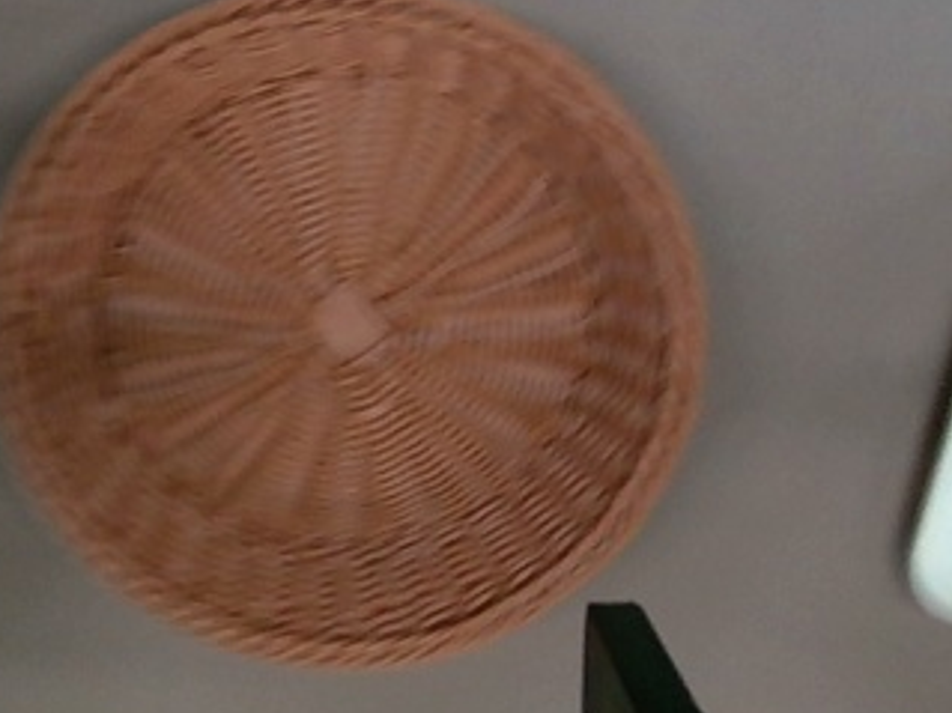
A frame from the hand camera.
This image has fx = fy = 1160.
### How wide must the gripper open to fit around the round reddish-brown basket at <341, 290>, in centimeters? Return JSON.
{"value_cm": 29.0}

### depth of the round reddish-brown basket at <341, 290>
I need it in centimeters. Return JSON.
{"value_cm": 50.9}

